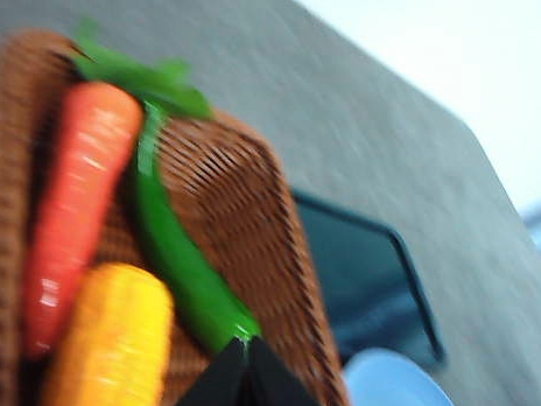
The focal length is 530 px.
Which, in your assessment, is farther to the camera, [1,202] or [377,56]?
[377,56]

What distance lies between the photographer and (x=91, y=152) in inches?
10.34

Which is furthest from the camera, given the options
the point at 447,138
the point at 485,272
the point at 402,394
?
the point at 447,138

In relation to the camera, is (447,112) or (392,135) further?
(447,112)

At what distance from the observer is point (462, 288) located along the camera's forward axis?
68.1cm

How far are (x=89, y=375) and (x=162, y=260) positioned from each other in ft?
0.34

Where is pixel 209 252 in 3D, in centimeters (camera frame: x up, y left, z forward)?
(-3.4, 4.2, 36.0)

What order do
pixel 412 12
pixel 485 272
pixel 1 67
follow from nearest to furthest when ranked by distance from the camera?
pixel 1 67, pixel 485 272, pixel 412 12

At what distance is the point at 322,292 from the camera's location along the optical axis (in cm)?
45.0

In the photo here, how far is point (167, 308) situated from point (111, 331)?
0.110ft

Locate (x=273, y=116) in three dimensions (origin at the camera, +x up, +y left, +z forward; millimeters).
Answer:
(92, -3, 562)

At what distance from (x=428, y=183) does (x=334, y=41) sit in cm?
26.9

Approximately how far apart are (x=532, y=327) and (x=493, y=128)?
584 mm

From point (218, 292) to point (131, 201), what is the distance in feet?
0.25

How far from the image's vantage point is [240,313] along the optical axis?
0.970 feet

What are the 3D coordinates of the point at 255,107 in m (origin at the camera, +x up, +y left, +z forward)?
(0.097, 0.015, 0.546)

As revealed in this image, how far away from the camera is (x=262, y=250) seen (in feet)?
1.15

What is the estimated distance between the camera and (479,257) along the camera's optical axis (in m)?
0.79

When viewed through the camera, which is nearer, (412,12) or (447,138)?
(412,12)

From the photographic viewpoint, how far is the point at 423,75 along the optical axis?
3.439ft

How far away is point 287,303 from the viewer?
329 millimetres

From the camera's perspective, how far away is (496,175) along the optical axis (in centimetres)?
116.6

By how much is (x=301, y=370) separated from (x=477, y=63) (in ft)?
3.01
